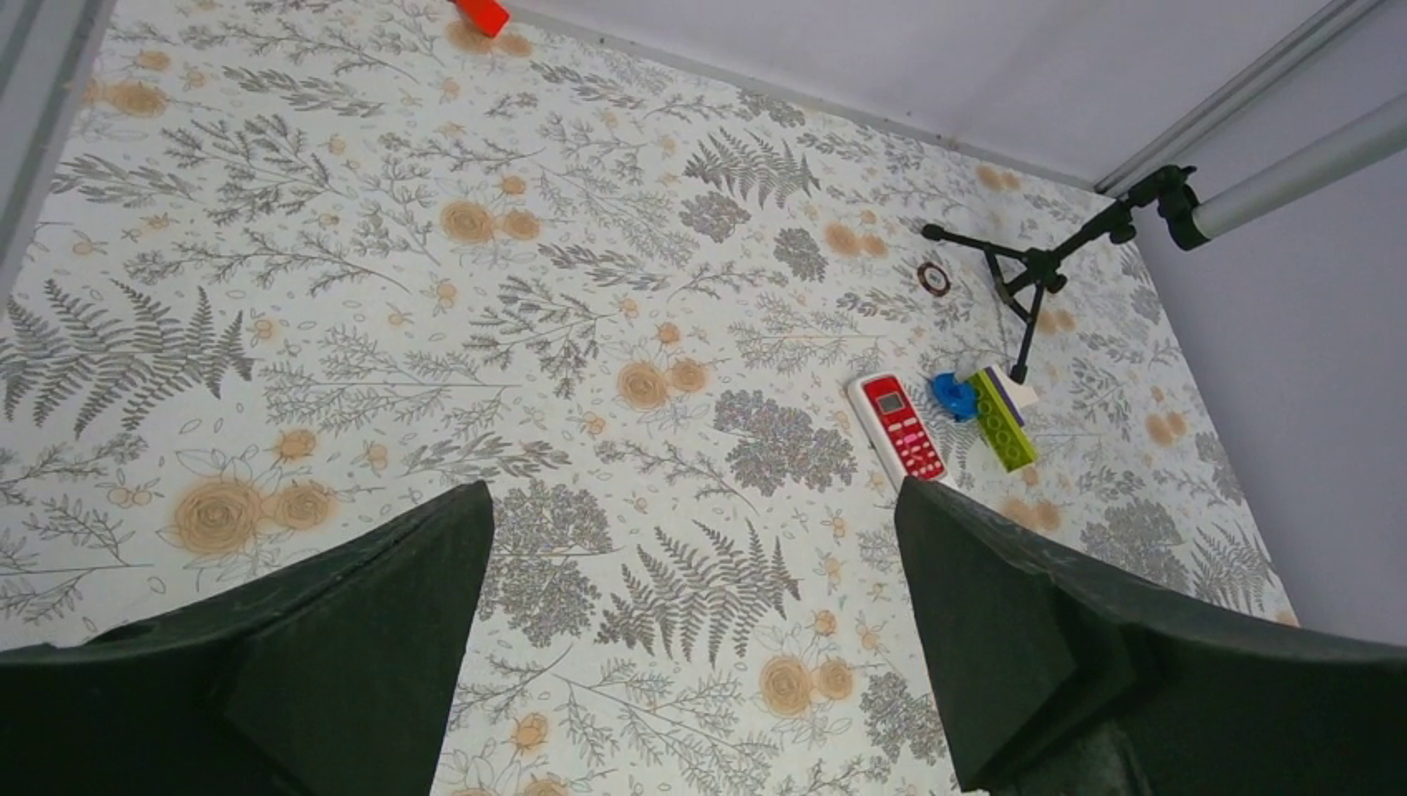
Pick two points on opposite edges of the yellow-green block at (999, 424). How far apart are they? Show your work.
Real size ≈ 9.2 cm
Edges: (972, 378), (1023, 465)
Apparent size = √((1023 − 972)² + (465 − 378)²) = 101 px
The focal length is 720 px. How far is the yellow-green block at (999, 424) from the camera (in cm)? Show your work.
Depth = focal length × real size / apparent size = 720 × 9.2 / 101 = 65.6 cm
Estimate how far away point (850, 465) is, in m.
0.591
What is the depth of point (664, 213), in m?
0.625
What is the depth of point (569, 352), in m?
0.527
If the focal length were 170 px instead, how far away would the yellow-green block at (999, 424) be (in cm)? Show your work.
Depth = focal length × real size / apparent size = 170 × 9.2 / 101 = 15.5 cm
